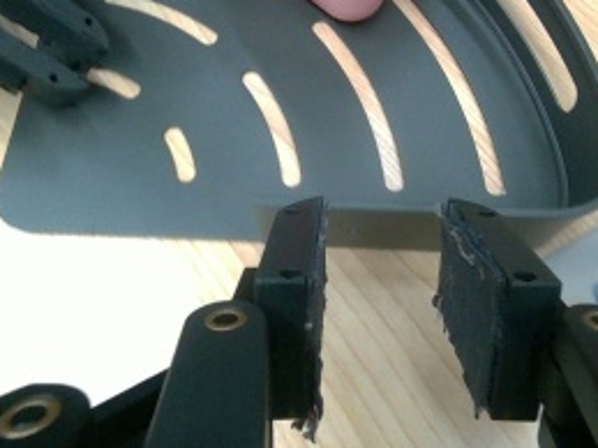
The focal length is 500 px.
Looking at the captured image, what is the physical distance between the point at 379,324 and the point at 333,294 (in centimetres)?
2.0

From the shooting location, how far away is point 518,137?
8.01 inches

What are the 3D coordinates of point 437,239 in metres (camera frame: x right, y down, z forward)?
(0.049, 0.005, 0.175)

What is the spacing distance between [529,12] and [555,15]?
0.135 ft

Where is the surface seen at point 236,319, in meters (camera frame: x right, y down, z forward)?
(-0.009, 0.014, 0.072)

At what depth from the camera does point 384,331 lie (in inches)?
7.10

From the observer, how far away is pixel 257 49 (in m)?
0.22

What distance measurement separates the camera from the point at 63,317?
18.4cm

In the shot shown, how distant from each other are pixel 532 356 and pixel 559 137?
0.15 m

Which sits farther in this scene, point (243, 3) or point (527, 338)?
point (243, 3)

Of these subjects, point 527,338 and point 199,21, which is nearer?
point 527,338

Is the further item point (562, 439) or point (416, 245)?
point (416, 245)

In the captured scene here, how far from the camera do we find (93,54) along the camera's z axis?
201mm

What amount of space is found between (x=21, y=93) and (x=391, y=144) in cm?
15.4

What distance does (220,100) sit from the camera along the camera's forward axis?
212 mm

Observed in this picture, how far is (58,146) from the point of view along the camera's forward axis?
0.20m

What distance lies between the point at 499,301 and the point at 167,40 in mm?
194

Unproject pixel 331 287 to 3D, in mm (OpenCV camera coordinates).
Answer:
(12, 23, 186)

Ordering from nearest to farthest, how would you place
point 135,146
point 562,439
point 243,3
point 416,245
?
point 562,439
point 416,245
point 135,146
point 243,3

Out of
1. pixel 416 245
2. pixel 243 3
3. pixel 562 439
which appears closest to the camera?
pixel 562 439

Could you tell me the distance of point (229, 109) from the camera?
210 mm

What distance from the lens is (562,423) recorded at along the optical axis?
70mm

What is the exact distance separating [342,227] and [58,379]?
0.11 metres
